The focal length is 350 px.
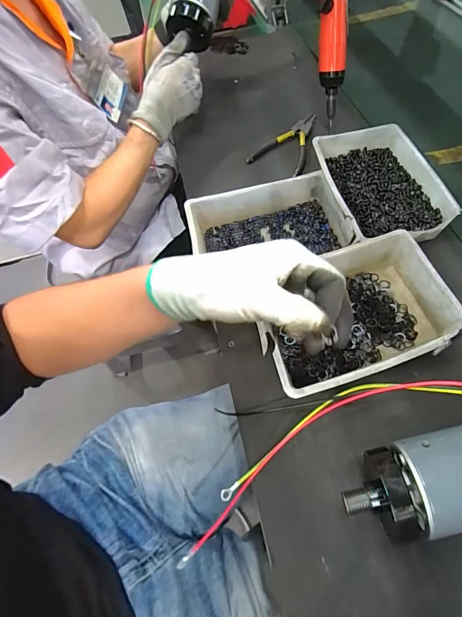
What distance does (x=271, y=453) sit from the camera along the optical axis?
1.171ft

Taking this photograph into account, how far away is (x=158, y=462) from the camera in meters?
0.50

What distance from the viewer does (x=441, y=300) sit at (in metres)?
0.36

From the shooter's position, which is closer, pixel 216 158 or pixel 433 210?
pixel 433 210

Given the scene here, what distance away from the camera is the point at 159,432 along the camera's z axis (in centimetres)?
54.2

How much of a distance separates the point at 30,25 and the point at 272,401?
56.5 centimetres

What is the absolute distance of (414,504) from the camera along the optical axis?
0.927ft

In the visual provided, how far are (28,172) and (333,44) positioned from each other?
0.47 metres

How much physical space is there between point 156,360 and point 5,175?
0.91 m

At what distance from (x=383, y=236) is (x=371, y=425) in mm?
212

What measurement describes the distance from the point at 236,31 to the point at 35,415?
1.25 metres

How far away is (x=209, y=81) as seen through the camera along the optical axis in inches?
27.80

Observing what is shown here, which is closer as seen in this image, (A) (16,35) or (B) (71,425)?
(A) (16,35)

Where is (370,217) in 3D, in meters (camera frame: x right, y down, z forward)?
(0.198, -0.129, 0.469)

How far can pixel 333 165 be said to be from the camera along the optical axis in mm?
518

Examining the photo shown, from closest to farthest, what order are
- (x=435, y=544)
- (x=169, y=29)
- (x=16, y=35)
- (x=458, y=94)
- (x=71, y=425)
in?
(x=435, y=544)
(x=16, y=35)
(x=169, y=29)
(x=458, y=94)
(x=71, y=425)

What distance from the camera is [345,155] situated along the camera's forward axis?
0.52m

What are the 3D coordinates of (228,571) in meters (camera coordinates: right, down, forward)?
(0.000, 0.329, 0.484)

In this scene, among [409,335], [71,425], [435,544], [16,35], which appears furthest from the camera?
[71,425]

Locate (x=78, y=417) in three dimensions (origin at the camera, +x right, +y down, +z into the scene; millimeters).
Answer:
(-477, 338, 1212)

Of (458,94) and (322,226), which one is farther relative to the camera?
(458,94)

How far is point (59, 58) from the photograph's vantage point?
500 millimetres

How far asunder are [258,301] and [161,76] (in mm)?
435
